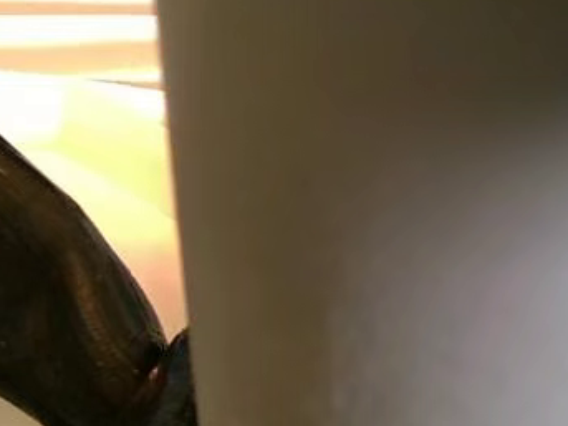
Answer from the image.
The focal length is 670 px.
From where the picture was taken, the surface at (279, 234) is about 56 millimeters away.
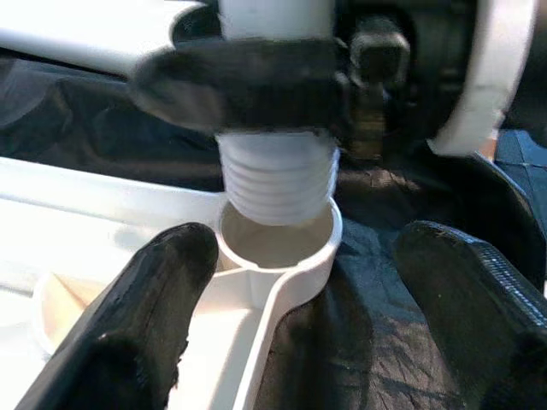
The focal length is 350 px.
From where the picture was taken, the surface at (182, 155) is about 201 millimeters away.
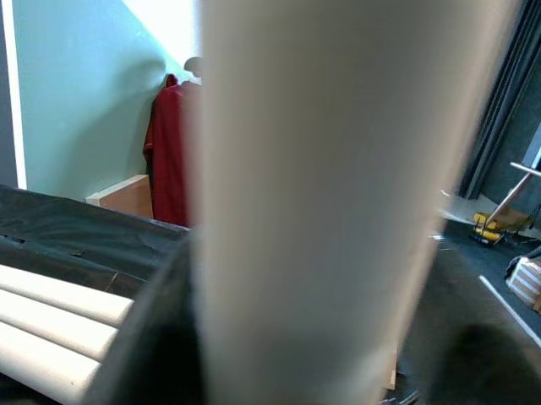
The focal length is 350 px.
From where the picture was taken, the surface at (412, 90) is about 41 millimeters away.
